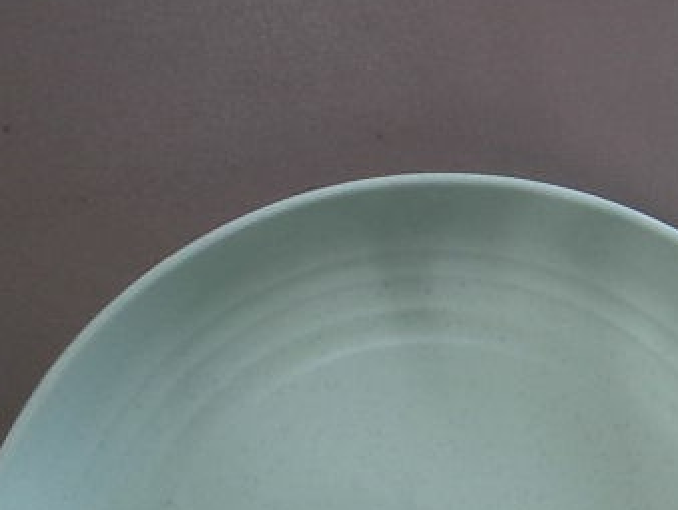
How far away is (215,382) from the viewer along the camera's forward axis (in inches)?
9.15

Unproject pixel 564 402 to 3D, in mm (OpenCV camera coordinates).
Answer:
(57, 38, 240)

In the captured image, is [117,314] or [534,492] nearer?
[117,314]

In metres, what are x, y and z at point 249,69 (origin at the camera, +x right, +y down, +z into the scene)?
(-0.024, -0.051, 0.252)

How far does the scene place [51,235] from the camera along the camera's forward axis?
246 mm

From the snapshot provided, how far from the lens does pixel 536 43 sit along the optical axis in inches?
10.04

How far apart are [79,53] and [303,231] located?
84 mm

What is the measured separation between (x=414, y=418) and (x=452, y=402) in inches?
0.42

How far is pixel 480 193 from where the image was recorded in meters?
0.23

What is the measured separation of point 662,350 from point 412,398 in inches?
2.50

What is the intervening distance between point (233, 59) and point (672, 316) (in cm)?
13.2

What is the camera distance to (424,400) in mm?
239

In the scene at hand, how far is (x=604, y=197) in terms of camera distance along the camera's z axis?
0.25 m

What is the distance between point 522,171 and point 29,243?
134mm

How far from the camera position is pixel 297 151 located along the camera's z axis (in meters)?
0.25

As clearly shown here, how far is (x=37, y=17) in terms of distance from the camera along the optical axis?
0.25 m

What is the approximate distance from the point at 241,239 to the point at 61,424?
0.06 metres

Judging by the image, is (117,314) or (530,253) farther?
(530,253)

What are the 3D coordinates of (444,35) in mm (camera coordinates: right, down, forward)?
(29, -60, 255)

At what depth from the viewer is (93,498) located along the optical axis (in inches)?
8.90
